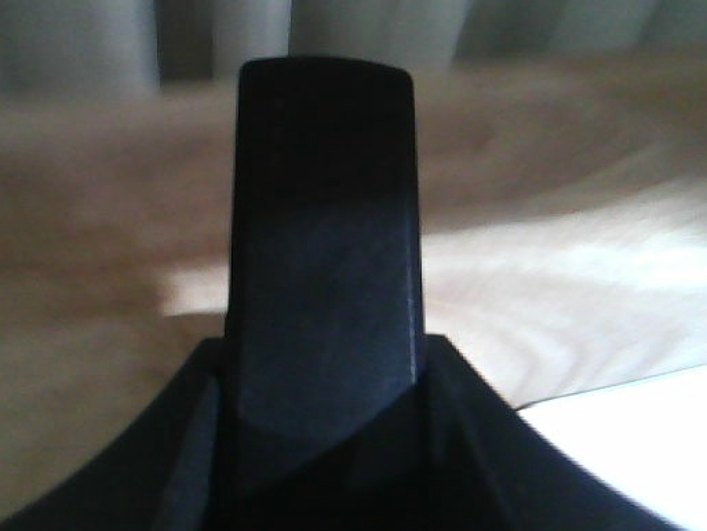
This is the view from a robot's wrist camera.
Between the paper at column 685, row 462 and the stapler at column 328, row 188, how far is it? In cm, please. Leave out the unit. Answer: 16.4
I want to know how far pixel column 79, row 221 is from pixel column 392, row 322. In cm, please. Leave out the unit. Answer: 17.1
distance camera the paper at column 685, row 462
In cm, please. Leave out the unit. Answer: 21.2
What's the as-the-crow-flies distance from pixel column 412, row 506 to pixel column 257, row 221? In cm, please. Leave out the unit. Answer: 4.9
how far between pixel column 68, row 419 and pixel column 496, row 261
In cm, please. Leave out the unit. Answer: 15.1
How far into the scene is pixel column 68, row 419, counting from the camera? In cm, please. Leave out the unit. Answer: 19.2
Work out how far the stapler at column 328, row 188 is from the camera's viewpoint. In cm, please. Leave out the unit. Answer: 10.5
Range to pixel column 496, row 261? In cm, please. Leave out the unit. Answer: 24.9
